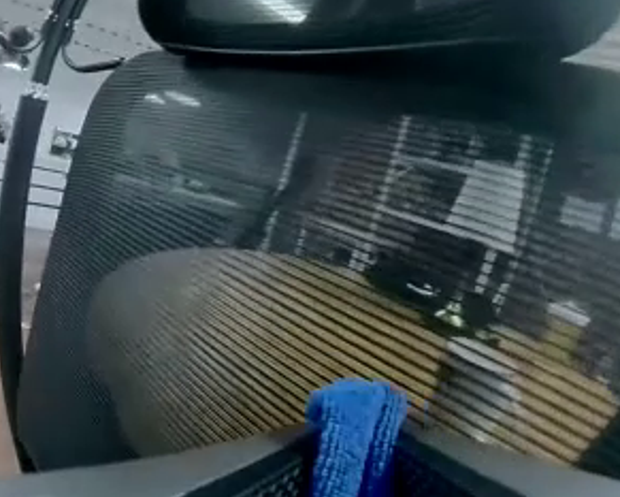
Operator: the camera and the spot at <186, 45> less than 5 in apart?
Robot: Nope.
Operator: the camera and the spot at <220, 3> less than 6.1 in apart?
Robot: Nope.
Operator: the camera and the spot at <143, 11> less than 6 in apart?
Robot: Nope.
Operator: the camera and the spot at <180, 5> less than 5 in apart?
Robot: Nope.
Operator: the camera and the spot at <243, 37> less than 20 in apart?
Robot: Yep.
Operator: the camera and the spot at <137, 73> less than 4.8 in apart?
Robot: Nope.
